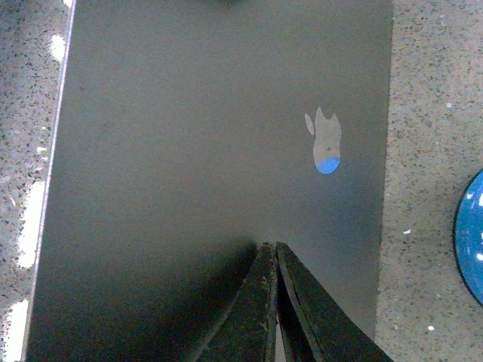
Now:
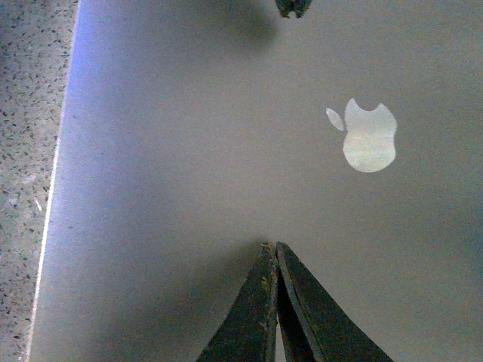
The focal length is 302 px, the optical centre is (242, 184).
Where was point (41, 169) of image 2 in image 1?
[15, 171]
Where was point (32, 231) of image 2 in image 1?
[7, 222]
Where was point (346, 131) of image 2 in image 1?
moved
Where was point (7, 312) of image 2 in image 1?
out of view
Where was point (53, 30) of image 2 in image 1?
[25, 55]
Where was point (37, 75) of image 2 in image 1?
[11, 93]
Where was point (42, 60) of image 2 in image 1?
[15, 80]
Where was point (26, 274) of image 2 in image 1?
[2, 258]
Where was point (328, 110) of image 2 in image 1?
moved
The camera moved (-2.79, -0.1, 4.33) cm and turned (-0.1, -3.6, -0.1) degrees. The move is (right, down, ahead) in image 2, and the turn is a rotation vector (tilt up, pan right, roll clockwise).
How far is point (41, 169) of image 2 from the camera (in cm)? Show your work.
In image 1: (15, 171)
Lens distortion: small
Without the rotation = (15, 171) rotated by (0.1, 3.6, 0.1) degrees = (43, 171)
Shift in x = 43 - 41 = 2 px, too small to triangulate
Depth by eye ≈ 16.6 cm
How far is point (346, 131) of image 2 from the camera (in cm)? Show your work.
In image 1: it moved, so can't triangulate
Depth by eye ≈ 11.9 cm
